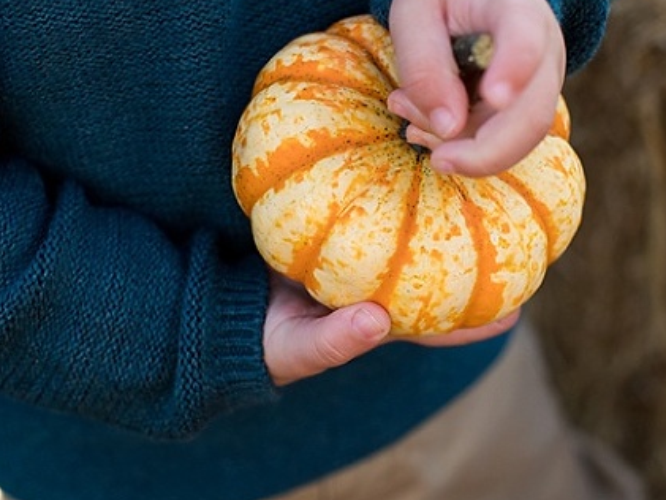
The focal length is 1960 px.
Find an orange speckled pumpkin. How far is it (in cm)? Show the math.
Pixel: (391, 193)
Endpoints: (245, 111), (540, 279)
Span in the image = sqrt((540 - 245)**2 + (279 - 111)**2) = 339 px
Actual span ~ 9.5 cm
Distance from the camera = focal length * actual span / span in the image = 1960 * 9.5 / 339 = 54.9 cm
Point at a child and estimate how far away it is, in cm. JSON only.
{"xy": [105, 198], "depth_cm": 61.8}
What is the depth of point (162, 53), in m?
0.579
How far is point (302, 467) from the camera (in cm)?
67.4
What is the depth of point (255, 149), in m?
0.550
